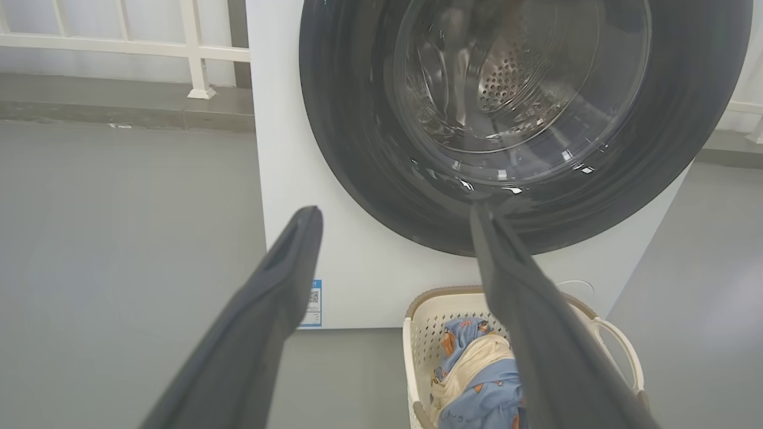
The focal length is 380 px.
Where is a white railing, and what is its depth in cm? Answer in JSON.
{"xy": [93, 44], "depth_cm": 123.5}
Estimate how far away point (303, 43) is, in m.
0.37
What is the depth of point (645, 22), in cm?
41.0
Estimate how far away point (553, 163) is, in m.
0.52
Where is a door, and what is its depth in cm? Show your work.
Position in the image: (346, 108)
Edges: (300, 67), (741, 67)
Size in pixels = 741 - 300 = 441 px
Physical size ≈ 48.0 cm
Distance from the camera = focal length × physical size / size in pixels = 380 × 48.0 / 441 = 41.4 cm
